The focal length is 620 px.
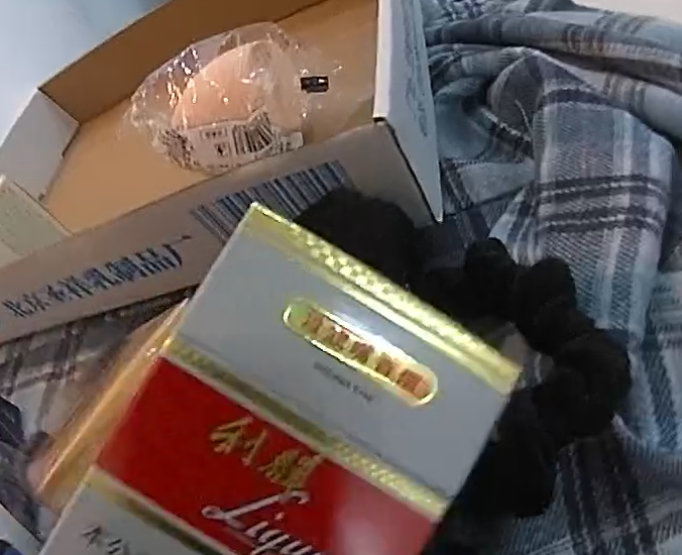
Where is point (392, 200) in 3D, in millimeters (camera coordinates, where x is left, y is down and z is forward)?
(-14, -21, 167)

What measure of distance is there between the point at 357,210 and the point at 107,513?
0.302 ft

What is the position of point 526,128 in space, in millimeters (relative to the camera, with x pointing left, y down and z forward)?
(-61, -49, 192)

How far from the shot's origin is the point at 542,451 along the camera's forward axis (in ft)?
0.34

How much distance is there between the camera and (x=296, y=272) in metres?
0.09

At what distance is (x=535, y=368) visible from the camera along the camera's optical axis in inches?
4.91

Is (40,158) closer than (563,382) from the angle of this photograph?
No

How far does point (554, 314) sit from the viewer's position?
118mm

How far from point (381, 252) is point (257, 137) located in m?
0.08

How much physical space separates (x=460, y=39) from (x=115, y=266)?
0.15 metres

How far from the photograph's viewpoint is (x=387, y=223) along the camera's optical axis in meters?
0.15

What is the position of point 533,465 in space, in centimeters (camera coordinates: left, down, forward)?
(-3.5, 3.2, 10.3)

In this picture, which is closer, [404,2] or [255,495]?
[255,495]

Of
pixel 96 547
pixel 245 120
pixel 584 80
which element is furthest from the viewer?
pixel 245 120

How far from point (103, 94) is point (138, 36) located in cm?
5.1

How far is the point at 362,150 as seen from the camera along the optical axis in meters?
0.16

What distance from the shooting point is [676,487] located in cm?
10.8

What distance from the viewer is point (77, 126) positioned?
373 millimetres

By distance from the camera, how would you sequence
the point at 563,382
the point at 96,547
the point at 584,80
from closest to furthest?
the point at 96,547 → the point at 563,382 → the point at 584,80

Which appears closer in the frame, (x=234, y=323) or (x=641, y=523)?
(x=234, y=323)

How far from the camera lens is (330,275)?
9.2 centimetres

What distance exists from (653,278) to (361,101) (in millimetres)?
134

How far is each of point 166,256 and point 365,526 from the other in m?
0.13
